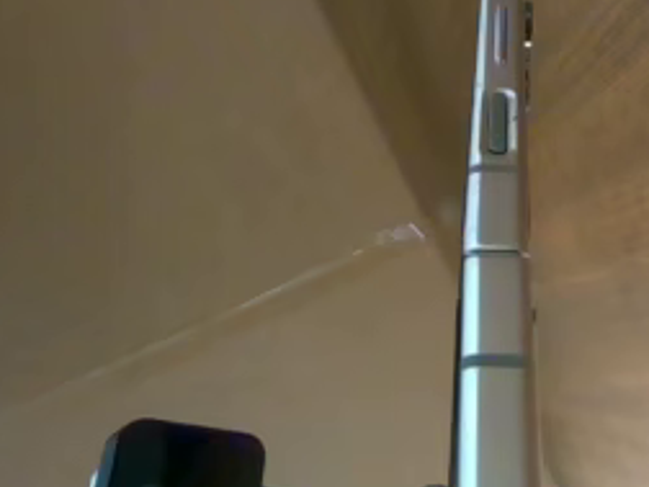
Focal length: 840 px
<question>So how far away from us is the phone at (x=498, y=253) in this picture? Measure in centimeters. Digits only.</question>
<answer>8.6</answer>
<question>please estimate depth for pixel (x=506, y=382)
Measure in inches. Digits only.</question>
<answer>3.0</answer>
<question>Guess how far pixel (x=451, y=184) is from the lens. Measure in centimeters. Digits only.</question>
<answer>75.1</answer>
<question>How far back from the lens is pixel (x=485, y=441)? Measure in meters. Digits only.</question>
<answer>0.072</answer>
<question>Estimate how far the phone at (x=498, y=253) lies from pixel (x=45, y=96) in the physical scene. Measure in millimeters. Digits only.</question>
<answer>903</answer>
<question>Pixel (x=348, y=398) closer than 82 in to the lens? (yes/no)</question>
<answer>Yes.</answer>
